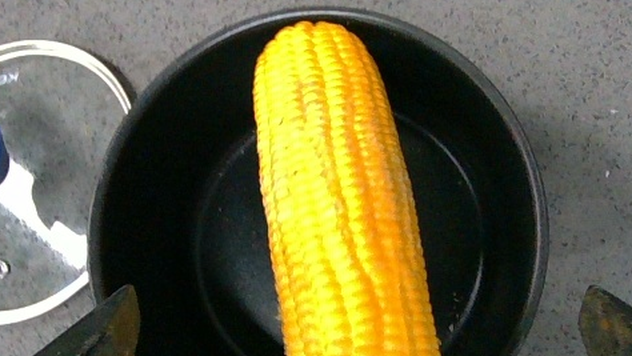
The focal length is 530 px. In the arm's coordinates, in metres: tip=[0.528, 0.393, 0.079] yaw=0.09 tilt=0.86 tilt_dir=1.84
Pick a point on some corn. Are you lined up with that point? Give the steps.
Corn: at (362, 346)
Spot straight below the gripper: (369, 316)
Offset right in the picture ~ -0.003 m
Offset up in the picture ~ -0.008 m
Picture right, in the arm's axes = (cos(yaw), sin(yaw)) = (cos(0.09), sin(0.09)) = (0.996, 0.090)
Picture up, in the arm's axes = (-sin(yaw), cos(yaw)) = (-0.090, 0.996)
Move = offset right * picture right + offset up * picture up = -0.003 * (0.996, 0.090) + (-0.008) * (-0.090, 0.996) = (-0.002, -0.008) m
New position = tip + move = (0.528, 0.393) + (-0.002, -0.008) = (0.526, 0.385) m
Length of the move = sqrt((-0.002)**2 + (-0.008)**2) = 0.008 m
Lined up (within 0.02 m)? 0.008 < 0.02, so yes
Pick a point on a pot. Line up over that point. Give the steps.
Pot: at (178, 223)
Spot straight below the gripper: (369, 316)
Offset right in the picture ~ -0.103 m
Offset up in the picture ~ 0.052 m
Picture right, in the arm's axes = (cos(yaw), sin(yaw)) = (cos(0.09), sin(0.09)) = (0.996, 0.090)
Picture up, in the arm's axes = (-sin(yaw), cos(yaw)) = (-0.090, 0.996)
Move = offset right * picture right + offset up * picture up = -0.103 * (0.996, 0.090) + 0.052 * (-0.090, 0.996) = (-0.107, 0.043) m
New position = tip + move = (0.528, 0.393) + (-0.107, 0.043) = (0.421, 0.436) m
Length of the move = sqrt((-0.107)**2 + 0.043**2) = 0.115 m
Lined up before moving (within 0.02 m)? 0.115 >= 0.02, so no
